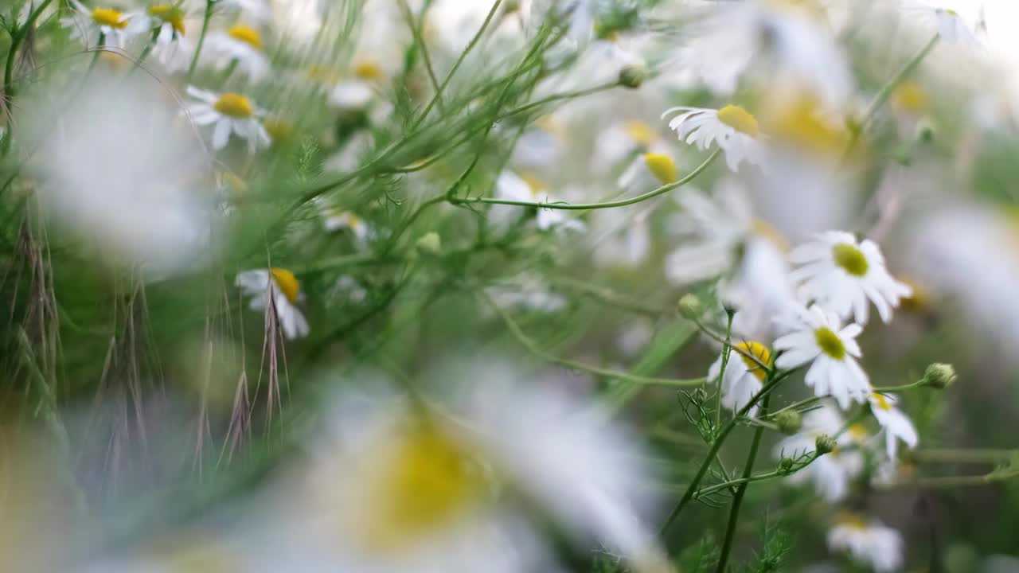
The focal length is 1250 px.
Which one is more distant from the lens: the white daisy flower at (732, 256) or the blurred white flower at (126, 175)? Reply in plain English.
It's the white daisy flower.
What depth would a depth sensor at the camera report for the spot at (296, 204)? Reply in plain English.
Close to 18.1cm.
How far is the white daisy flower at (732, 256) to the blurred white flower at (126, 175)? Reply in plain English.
Around 11.8cm, point to point.
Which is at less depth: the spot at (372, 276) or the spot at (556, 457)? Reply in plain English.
That's the spot at (556, 457).
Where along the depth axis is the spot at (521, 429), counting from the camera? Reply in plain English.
12.8cm from the camera.
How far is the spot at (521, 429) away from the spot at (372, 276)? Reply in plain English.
Straight line: 10.9cm.
